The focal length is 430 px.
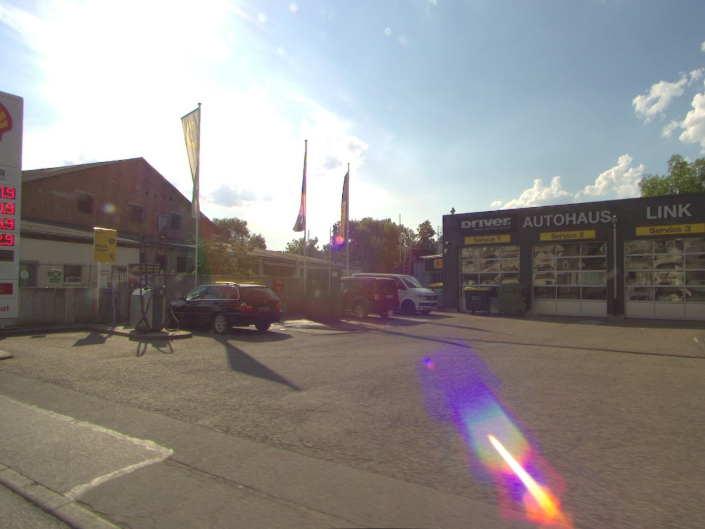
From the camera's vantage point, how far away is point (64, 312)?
45.1ft

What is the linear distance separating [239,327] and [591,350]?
10335 millimetres

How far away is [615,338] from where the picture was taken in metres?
12.1

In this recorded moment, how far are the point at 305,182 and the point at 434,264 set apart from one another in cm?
976

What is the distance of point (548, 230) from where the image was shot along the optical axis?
20.4m

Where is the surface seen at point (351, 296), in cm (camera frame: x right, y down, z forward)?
(-4, 132, 1880)

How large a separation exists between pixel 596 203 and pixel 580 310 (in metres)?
4.80

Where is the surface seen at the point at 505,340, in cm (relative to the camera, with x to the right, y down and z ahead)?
(427, 204, 1184)

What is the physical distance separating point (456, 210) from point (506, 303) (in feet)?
23.5

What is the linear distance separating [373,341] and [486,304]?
11.3 meters

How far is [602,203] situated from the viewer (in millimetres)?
19049

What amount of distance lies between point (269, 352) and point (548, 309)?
16304mm

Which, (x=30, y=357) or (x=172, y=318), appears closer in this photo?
(x=30, y=357)

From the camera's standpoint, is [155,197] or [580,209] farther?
[155,197]

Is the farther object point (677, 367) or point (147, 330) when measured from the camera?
point (147, 330)

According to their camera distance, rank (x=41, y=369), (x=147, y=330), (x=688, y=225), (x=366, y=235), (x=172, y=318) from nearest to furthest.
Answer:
1. (x=41, y=369)
2. (x=147, y=330)
3. (x=172, y=318)
4. (x=688, y=225)
5. (x=366, y=235)

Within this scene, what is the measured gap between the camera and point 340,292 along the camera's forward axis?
17.9 meters

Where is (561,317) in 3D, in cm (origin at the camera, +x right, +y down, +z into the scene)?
(980, 238, 1975)

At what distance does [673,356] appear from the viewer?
30.7 ft

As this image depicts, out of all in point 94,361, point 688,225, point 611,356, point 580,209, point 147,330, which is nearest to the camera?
point 94,361

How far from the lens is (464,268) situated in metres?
24.3

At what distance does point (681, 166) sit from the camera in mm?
31356

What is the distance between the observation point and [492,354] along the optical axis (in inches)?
360
